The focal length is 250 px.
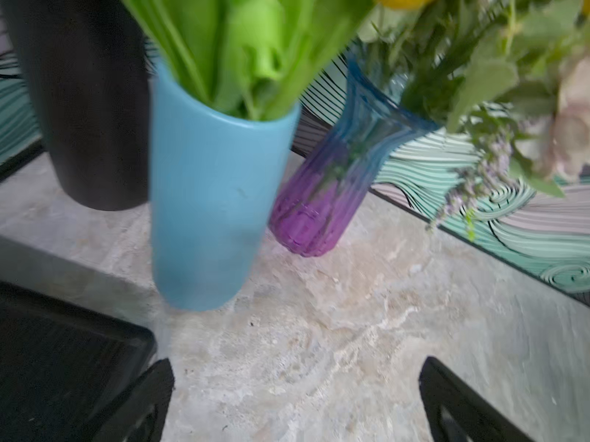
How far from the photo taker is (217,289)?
0.757 feet

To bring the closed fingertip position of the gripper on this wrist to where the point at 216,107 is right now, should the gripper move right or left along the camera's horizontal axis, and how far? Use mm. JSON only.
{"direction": "left", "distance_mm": 34}

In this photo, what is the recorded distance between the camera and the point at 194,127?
11.1cm

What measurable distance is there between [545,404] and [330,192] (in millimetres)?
478

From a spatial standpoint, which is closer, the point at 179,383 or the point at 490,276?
the point at 179,383

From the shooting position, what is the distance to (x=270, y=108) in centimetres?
11.0

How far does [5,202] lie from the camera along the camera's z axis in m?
0.256

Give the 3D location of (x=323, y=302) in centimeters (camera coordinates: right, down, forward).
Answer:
(3.9, 10.4, 33.3)

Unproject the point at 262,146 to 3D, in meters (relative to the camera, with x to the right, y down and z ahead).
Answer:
(-0.016, -0.033, 0.119)

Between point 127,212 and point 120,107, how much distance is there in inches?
5.09

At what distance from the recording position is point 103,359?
0.548 ft

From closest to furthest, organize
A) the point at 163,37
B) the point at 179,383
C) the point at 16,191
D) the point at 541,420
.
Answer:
the point at 163,37
the point at 179,383
the point at 16,191
the point at 541,420

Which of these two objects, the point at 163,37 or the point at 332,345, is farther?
the point at 332,345

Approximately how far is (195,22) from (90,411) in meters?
0.209

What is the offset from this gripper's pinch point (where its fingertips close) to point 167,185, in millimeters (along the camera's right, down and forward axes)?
(-73, -71, 48)

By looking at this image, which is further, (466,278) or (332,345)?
(466,278)

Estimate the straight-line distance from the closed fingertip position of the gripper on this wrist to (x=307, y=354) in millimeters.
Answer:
215

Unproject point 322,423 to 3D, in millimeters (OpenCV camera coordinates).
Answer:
(29, 199, 256)

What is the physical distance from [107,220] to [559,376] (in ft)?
2.457

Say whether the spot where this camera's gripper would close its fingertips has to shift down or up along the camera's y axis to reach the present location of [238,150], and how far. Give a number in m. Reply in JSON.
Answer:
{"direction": "up", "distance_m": 0.083}

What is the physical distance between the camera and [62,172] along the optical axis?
24.7 cm

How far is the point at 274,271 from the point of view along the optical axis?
1.084 ft

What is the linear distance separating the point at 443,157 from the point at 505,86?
0.410m

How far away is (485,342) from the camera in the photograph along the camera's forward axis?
40.6 centimetres

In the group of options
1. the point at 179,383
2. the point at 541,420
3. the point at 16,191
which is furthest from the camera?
the point at 541,420

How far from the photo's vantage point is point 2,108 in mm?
288

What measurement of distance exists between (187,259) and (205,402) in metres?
0.138
